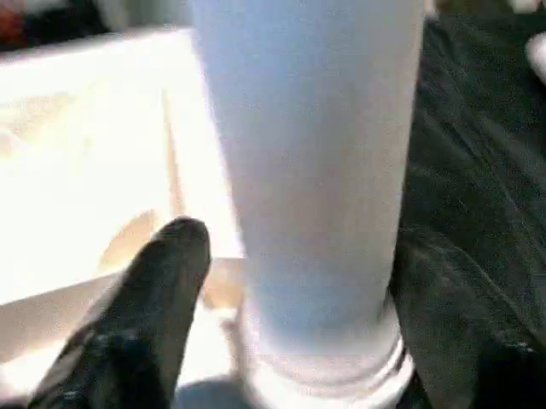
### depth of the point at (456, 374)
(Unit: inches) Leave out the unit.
2.7

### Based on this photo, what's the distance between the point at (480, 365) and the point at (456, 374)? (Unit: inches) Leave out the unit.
0.3

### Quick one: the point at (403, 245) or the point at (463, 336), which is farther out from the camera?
point at (403, 245)

